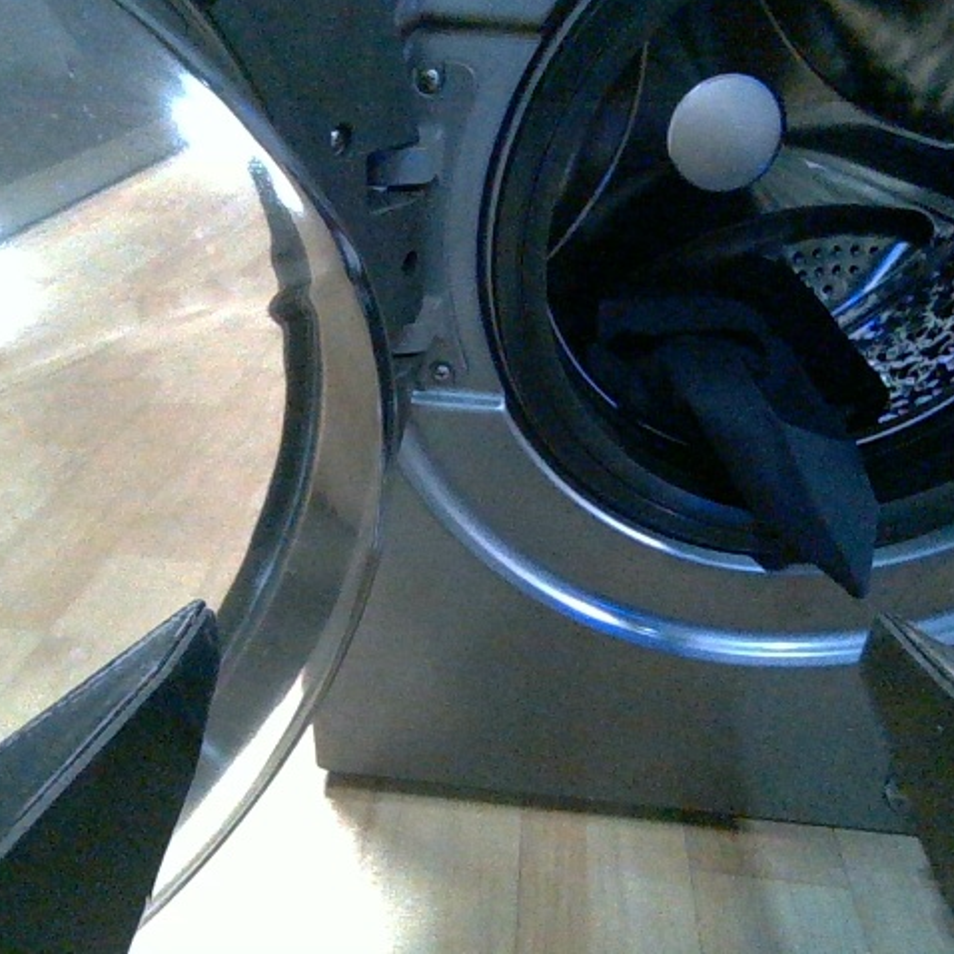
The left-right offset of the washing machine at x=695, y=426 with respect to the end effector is 14.4 centimeters to the right.
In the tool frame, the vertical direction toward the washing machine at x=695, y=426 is down.
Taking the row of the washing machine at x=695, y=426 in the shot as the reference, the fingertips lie below it.
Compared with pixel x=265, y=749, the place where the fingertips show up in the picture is higher.
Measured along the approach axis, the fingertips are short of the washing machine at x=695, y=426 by 38.4 centimeters.
